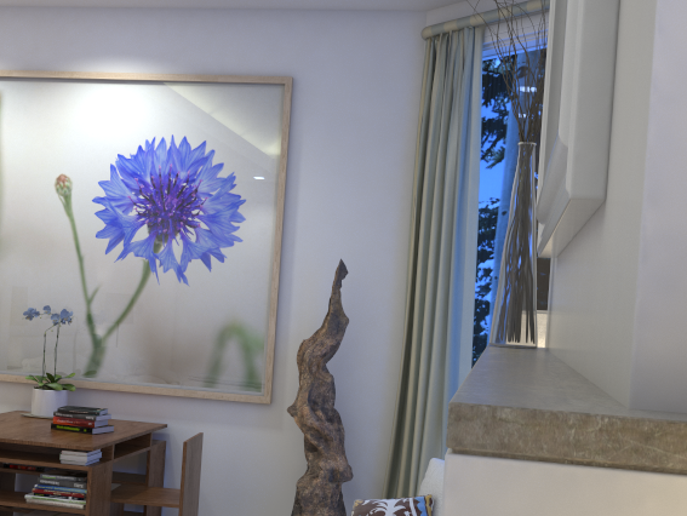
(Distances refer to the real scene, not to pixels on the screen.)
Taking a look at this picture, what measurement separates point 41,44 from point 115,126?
1.79 feet

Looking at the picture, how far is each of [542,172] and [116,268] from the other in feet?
11.6

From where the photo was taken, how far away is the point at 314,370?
14.9ft

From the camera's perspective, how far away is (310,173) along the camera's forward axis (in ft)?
15.8

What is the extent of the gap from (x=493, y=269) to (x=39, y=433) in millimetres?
1955

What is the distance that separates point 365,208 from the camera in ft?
15.6

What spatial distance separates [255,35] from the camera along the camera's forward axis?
16.0 ft

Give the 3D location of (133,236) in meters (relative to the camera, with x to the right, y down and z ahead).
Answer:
(-0.96, -0.10, 4.91)

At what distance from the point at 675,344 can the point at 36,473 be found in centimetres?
443

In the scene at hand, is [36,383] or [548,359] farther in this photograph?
[36,383]

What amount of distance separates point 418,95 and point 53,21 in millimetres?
1753

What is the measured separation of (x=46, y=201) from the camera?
4.97 metres

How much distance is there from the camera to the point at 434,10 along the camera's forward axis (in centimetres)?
474

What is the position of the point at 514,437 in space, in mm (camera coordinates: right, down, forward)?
(92, 97, 579)

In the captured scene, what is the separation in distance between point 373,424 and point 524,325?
2.98 meters

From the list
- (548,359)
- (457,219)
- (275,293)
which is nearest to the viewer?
(548,359)

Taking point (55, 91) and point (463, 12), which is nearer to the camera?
point (463, 12)

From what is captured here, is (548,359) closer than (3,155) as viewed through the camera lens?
Yes

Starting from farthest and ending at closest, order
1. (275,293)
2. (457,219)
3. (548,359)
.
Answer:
(275,293) > (457,219) > (548,359)

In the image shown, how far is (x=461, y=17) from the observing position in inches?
181

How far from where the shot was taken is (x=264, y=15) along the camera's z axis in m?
4.88

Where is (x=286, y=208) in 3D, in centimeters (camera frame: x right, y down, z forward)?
(-26, -22, 482)

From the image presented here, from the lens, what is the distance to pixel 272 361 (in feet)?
15.6
